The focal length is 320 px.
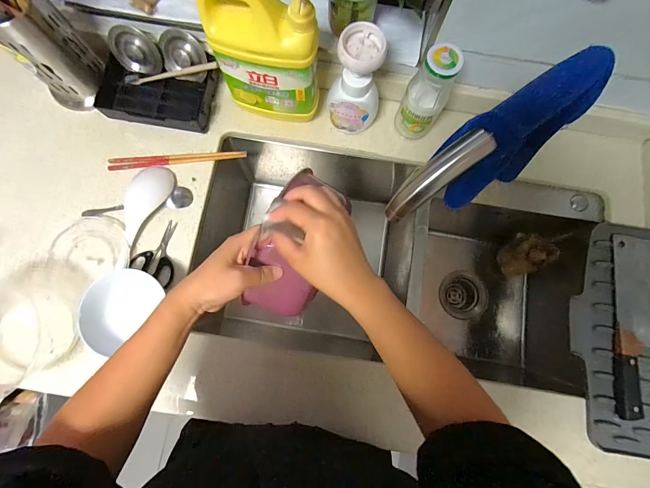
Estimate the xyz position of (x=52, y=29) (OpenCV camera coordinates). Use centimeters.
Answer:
(-39.4, -30.9, 46.0)

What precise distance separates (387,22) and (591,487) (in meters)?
0.792

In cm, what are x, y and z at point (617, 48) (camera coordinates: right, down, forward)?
(42.6, -28.5, 46.5)

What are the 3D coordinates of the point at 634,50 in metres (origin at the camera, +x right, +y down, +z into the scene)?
(0.436, -0.272, 0.450)

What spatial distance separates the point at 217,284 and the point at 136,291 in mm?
287

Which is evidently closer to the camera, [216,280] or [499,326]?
[216,280]

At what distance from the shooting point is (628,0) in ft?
1.422

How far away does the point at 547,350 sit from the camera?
58.8 cm

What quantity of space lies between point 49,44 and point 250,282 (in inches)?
19.40

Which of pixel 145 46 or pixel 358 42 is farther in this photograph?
pixel 145 46

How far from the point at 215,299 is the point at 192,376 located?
248 mm

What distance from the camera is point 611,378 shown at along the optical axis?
50.0 centimetres

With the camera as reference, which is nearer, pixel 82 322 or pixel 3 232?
pixel 82 322

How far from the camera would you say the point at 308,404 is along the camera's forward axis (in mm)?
500

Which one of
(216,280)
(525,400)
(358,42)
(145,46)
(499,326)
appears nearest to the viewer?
(216,280)

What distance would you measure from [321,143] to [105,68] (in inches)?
15.72

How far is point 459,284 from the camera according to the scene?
0.791 metres

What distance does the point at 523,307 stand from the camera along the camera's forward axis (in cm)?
71.8

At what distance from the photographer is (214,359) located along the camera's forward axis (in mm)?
519

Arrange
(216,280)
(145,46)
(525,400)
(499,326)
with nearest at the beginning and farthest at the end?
1. (216,280)
2. (525,400)
3. (145,46)
4. (499,326)

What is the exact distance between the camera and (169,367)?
32.6cm

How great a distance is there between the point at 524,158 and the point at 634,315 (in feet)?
1.224

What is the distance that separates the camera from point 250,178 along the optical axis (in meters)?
0.748
